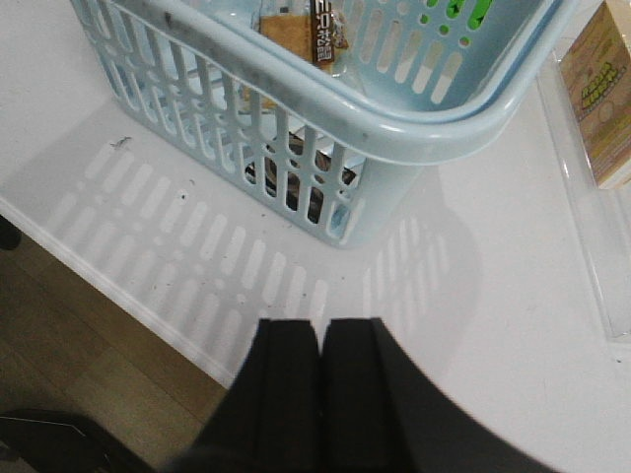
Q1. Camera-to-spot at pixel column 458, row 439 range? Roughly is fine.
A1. Approx. 7cm

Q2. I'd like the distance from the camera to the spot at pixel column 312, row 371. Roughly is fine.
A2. Approx. 9cm

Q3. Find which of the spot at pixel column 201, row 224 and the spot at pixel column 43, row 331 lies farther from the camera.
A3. The spot at pixel column 43, row 331

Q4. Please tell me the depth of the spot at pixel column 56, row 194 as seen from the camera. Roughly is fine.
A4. Approx. 38cm

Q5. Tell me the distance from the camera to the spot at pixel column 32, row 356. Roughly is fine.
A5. Approx. 105cm

